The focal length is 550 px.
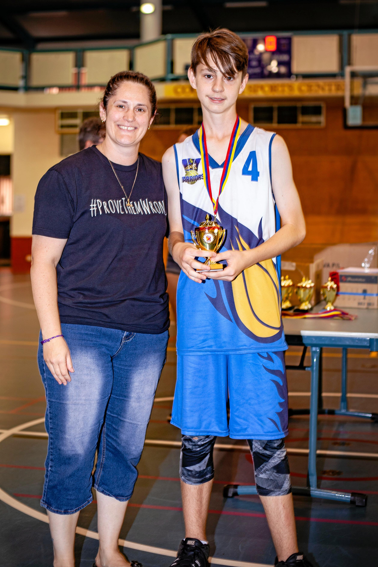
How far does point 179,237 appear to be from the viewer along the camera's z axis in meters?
1.98

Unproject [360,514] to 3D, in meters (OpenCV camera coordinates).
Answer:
(0.82, 1.11, 2.62)

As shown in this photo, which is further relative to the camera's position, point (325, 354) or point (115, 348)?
point (325, 354)

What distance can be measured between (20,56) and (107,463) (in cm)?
1441

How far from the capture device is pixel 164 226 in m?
1.97

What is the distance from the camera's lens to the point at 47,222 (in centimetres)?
178

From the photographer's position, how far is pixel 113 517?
2.03 metres

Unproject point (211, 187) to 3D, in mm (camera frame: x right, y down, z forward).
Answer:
(81, -341, 1936)

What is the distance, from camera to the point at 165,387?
16.0ft

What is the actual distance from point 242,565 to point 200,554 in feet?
1.02

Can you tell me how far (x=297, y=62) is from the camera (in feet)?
39.2

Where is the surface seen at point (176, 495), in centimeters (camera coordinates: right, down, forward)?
(-6, 110, 285)

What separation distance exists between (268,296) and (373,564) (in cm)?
119

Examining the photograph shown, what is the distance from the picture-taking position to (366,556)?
7.34 ft

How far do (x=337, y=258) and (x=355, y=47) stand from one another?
28.0 ft

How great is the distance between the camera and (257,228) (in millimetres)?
1919

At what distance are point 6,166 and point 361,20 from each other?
12228 mm

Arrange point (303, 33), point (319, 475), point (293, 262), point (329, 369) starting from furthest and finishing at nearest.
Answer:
point (303, 33) → point (329, 369) → point (293, 262) → point (319, 475)

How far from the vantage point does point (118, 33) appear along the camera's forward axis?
18665 millimetres

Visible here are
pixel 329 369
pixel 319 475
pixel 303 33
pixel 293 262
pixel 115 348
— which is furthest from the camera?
pixel 303 33

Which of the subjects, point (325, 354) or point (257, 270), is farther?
point (325, 354)

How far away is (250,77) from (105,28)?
28.3 feet

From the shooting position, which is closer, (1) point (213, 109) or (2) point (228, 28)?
(1) point (213, 109)
